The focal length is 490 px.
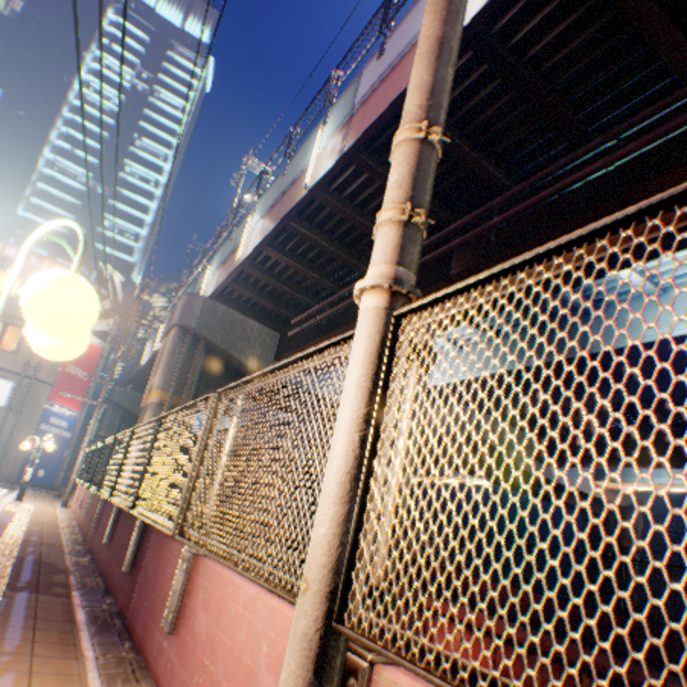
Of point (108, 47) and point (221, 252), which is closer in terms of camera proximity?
point (221, 252)

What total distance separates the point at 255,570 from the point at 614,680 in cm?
1175

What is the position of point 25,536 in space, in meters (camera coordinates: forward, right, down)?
(8.58, -6.08, 3.69)

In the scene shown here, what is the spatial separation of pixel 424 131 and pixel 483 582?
576 inches

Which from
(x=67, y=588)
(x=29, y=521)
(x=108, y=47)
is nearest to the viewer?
(x=67, y=588)

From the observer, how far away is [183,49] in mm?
68106

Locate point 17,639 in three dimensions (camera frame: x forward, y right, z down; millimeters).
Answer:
(3601, -2673, 2418)

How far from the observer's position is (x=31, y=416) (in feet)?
83.7

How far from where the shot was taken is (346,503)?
1.69m

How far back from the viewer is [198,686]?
2707 millimetres

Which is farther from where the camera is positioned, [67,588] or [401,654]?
[67,588]

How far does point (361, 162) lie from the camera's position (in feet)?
37.4

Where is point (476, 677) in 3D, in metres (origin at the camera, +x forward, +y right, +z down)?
(1.12, 0.31, 0.80)

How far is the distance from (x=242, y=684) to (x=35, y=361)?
29350 mm

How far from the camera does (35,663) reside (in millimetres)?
3237

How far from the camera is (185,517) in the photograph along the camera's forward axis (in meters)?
3.50

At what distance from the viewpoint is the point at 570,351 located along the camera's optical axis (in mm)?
15168

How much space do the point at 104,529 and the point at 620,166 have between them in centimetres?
1089

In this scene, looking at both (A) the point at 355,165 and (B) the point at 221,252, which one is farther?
(B) the point at 221,252

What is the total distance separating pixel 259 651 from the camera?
2280mm

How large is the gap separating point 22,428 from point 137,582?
84.2ft

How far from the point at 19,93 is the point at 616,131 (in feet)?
220

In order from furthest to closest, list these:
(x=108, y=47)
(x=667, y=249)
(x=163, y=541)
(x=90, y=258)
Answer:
(x=108, y=47), (x=90, y=258), (x=667, y=249), (x=163, y=541)
